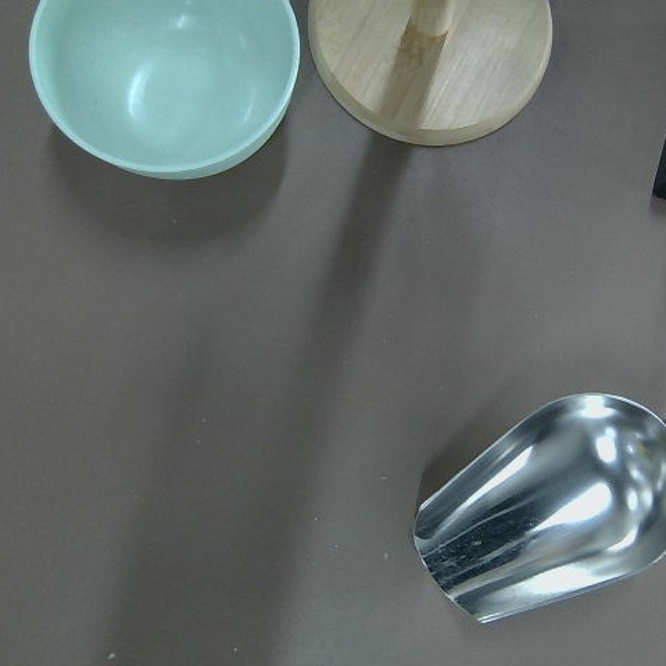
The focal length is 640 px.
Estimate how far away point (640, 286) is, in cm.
39.0
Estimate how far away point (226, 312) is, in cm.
36.7
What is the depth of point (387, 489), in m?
0.36
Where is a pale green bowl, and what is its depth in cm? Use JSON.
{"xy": [165, 81], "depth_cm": 37.6}
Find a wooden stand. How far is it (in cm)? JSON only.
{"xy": [429, 63], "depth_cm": 39.1}
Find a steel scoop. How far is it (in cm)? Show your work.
Position in the image: (570, 507)
Opposite edges: (605, 394), (661, 559)
Size in the image = √((661 - 605)² + (559 - 394)²) = 174 px
True size ≈ 9.4 cm
Distance from the camera = focal length × true size / size in the image = 640 × 9.4 / 174 = 34.6 cm
